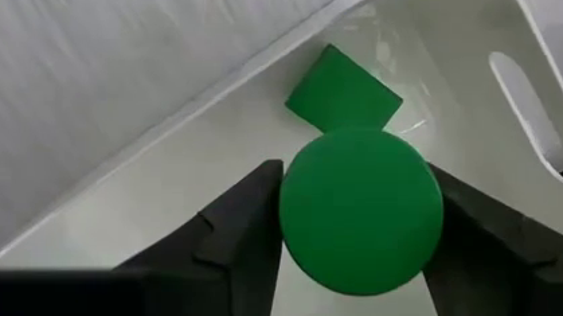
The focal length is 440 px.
[INFO] the round green block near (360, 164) camera distance: 80 mm
